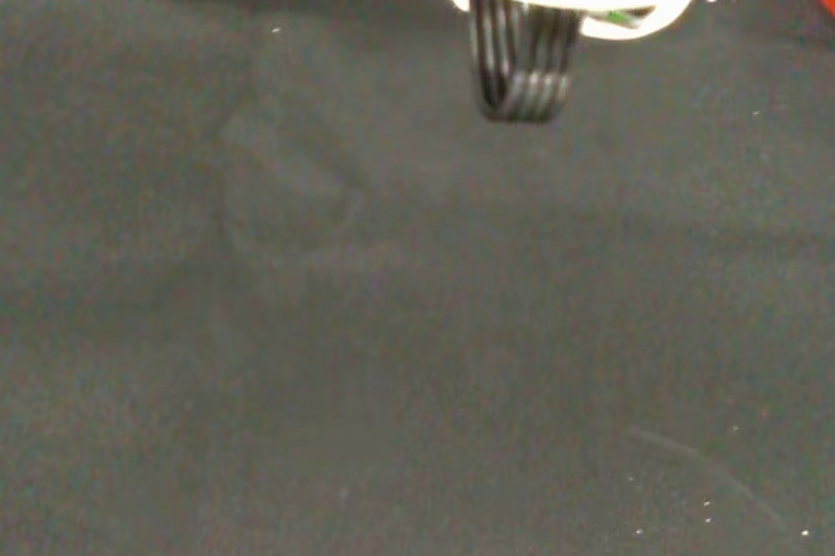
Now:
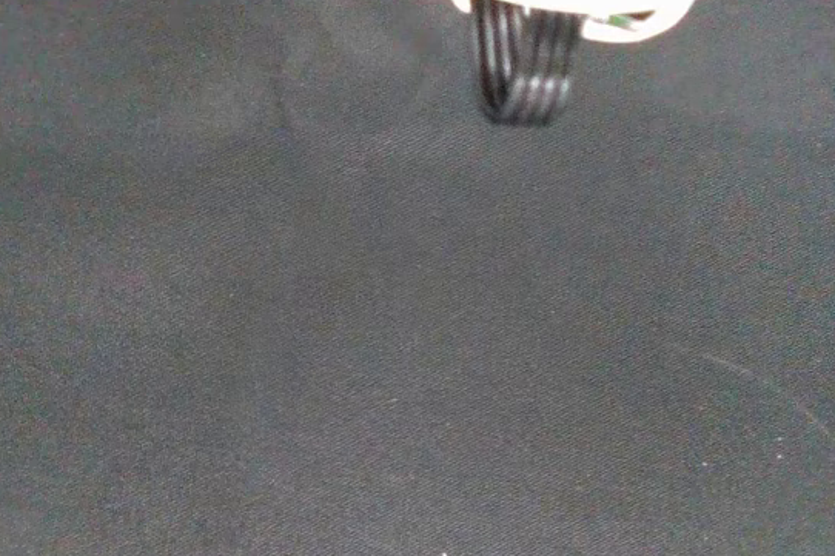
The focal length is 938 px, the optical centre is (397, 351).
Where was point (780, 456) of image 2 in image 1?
[708, 520]
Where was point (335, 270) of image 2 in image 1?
[282, 376]
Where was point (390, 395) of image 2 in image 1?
[340, 487]
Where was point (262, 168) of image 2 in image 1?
[211, 289]
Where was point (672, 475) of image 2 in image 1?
[609, 545]
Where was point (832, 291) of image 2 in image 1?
[742, 364]
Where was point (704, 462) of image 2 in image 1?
[639, 530]
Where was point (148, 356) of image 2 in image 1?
[113, 468]
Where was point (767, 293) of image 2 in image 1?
[682, 369]
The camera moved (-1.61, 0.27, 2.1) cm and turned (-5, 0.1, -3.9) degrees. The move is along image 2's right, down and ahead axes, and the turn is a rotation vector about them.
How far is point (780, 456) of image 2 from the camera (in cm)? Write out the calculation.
In image 1: (708, 520)
Lens distortion: small
Corrected for the turn = (708, 520) rotated by (5, -0.1, 3.9) degrees = (693, 457)
Disparity in x = 693 - 780 = -87 px
Pixels from centre = 693 - 397 = 296 px
Depth = (focal length · move right - pixels from centre · move ahead) / disparity = (938 · (-1.61) - 296 · 2.1) / (-87) = (-1510.18 - 621.6) / (-87) = -2131.78 / (-87) = 24.5 cm
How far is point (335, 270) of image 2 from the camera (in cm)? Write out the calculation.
In image 1: (282, 376)
Lens distortion: small
Corrected for the turn = (282, 376) rotated by (5, -0.1, 3.9) degrees = (281, 286)
Disparity in x = 281 - 335 = -54 px
Pixels from centre = 281 - 397 = -116 px
Depth = (focal length · move right - pixels from centre · move ahead) / disparity = (938 · (-1.61) - (-116) · 2.1) / (-54) = (-1510.18 - (-243.6)) / (-54) = -1266.58 / (-54) = 23.5 cm
